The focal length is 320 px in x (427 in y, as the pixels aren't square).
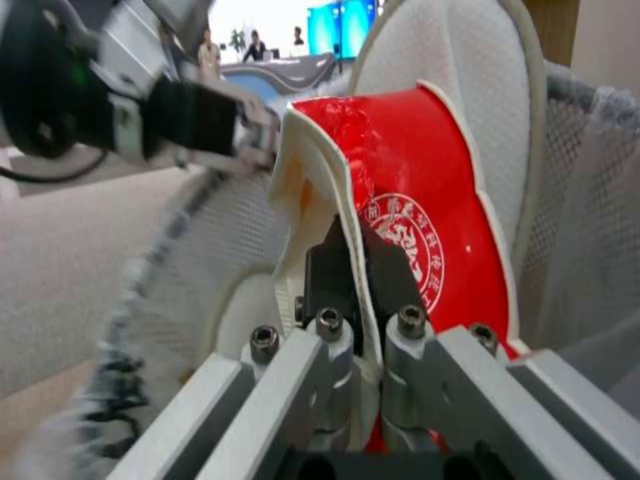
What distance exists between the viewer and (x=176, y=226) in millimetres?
171

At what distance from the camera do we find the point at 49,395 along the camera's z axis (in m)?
0.67

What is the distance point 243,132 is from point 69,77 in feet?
0.27

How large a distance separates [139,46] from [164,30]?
16mm

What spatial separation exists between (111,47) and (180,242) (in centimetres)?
7.7

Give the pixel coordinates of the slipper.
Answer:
(467,87)

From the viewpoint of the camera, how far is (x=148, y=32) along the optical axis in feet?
0.54

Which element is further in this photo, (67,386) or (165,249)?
(67,386)

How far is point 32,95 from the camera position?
0.486ft

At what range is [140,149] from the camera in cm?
17.0

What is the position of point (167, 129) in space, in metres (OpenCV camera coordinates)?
(-0.077, -0.041, 0.164)

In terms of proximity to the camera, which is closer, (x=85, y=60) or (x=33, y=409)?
(x=85, y=60)

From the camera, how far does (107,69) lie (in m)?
0.16

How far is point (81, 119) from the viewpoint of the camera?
0.16m

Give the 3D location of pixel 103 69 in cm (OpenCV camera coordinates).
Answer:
(-10.5, -6.2, 15.8)

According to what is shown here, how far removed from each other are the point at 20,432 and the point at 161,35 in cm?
73.7

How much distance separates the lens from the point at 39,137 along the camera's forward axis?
154 millimetres
